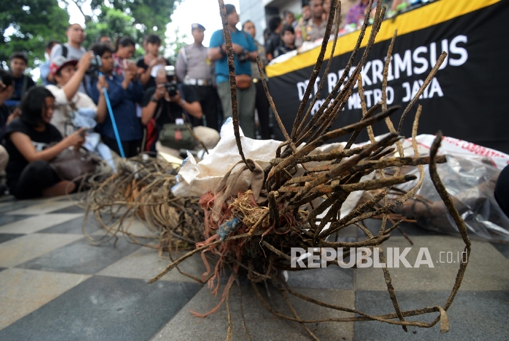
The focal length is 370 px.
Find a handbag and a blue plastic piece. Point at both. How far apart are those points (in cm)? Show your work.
Handbag: pixel (73, 164), depth ≈ 274.6 cm
Blue plastic piece: pixel (113, 121), depth ≈ 286.1 cm
Gap in the image plane ≈ 41.4 cm
Depth gap = 286.1 - 274.6 = 11.5 cm
Distance = √(gap in the image plane² + depth gap²) = √(41.4² + 11.5²) = 43.0 cm
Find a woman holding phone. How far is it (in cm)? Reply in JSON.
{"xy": [37, 148], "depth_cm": 275.0}
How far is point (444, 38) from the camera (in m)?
1.89
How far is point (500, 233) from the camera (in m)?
1.32
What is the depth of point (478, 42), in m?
1.79
